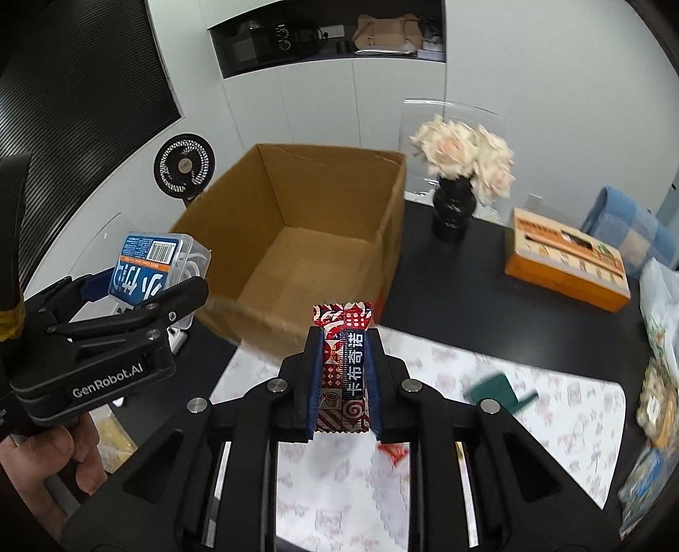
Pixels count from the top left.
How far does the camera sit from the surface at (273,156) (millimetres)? Around 422 mm.
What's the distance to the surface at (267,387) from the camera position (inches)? It's roughly 2.9 in from the lens.
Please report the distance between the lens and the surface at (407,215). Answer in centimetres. About 56.7 cm from the camera.
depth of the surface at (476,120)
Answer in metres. The surface at (476,120) sits about 0.838 m away.
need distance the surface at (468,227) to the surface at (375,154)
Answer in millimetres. Just about 297 mm.
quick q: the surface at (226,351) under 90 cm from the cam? Yes.
